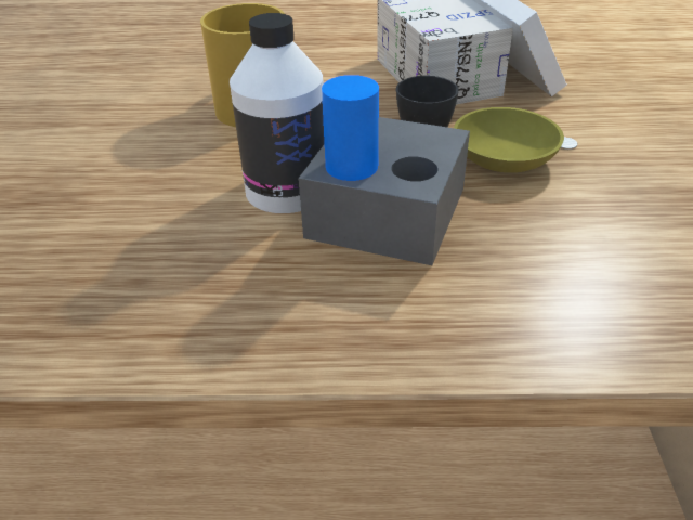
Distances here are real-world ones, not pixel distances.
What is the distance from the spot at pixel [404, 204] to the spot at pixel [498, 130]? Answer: 7.7 inches
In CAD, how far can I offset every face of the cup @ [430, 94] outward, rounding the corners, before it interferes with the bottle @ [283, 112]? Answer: 3.7 inches
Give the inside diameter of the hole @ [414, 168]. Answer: 1.3 inches
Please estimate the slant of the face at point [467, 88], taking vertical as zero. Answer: 0°
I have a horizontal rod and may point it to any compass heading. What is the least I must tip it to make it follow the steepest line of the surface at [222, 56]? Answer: 90°
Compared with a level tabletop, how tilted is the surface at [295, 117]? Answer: 89°
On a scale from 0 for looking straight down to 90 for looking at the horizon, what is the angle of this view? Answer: 50°
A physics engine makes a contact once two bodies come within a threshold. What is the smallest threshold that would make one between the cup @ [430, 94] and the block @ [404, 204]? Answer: 2.3 inches
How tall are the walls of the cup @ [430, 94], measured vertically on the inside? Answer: 1.5 inches
